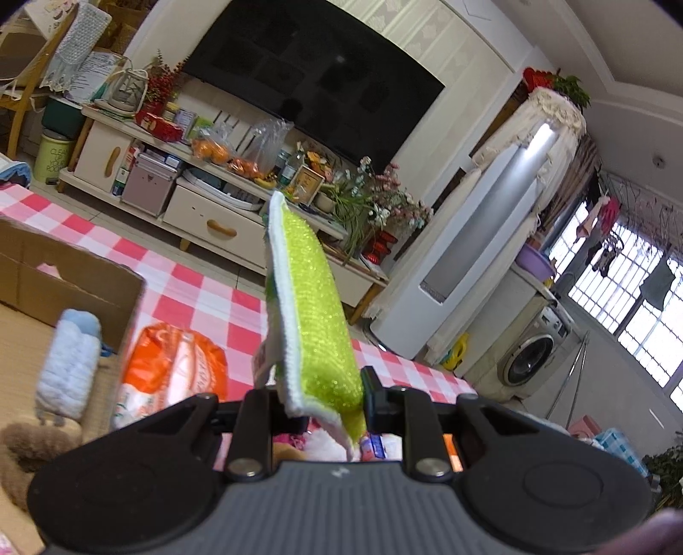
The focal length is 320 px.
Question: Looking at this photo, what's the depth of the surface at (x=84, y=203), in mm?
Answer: I'd say 1029 millimetres.

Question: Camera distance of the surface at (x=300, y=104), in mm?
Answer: That's 1298 millimetres.

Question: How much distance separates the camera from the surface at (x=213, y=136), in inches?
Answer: Roughly 45.0 inches.

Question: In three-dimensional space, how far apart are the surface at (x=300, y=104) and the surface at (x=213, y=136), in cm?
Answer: Somewhere around 44.5 centimetres.

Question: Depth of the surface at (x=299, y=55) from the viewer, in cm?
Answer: The surface at (x=299, y=55) sits about 116.2 centimetres away.

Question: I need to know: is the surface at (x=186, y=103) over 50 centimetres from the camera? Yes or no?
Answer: Yes

